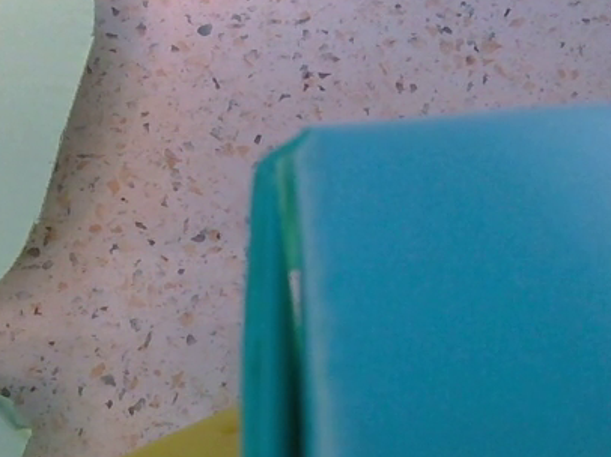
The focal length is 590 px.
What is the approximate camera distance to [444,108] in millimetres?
140

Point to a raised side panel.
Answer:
[531,338]

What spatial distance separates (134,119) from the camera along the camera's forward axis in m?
0.14

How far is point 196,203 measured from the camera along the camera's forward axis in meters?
0.13

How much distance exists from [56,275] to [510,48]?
12.0 cm

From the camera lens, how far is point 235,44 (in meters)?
0.14

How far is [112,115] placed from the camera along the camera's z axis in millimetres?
138

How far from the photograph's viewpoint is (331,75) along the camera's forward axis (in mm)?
141

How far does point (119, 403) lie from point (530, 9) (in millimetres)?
135

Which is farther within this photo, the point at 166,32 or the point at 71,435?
the point at 166,32

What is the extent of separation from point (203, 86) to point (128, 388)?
0.233ft

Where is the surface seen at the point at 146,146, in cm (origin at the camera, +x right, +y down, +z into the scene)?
(-3.7, -1.9, 13.6)

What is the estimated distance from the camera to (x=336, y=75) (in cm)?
14.1

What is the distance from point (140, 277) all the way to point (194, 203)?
0.067ft

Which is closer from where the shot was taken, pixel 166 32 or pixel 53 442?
pixel 53 442

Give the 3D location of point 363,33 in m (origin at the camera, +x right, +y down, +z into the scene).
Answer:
(0.014, -0.048, 0.144)

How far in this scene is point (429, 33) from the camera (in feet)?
0.47
